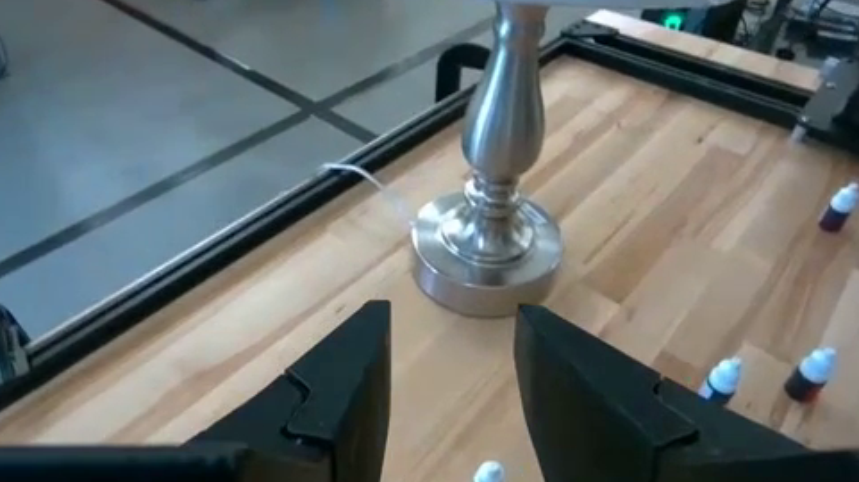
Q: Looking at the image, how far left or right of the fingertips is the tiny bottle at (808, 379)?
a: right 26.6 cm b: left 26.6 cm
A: a
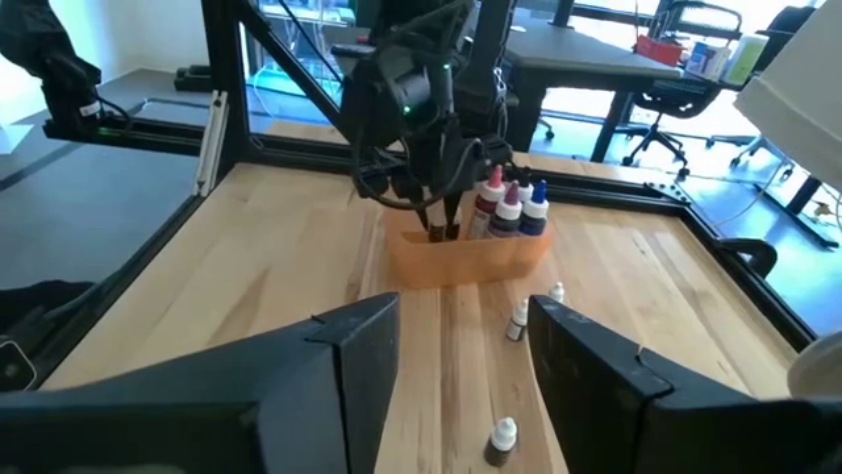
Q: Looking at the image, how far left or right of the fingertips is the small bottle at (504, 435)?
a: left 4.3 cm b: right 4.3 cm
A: b
